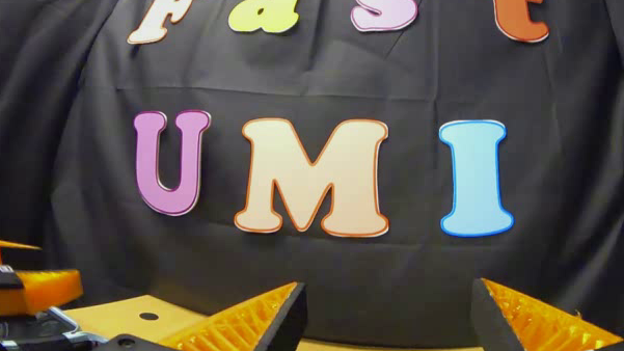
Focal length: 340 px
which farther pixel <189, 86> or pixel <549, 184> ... pixel <189, 86>
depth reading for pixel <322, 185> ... 733 millimetres
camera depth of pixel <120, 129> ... 866 millimetres
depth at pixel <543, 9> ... 693 millimetres
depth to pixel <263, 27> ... 849 millimetres
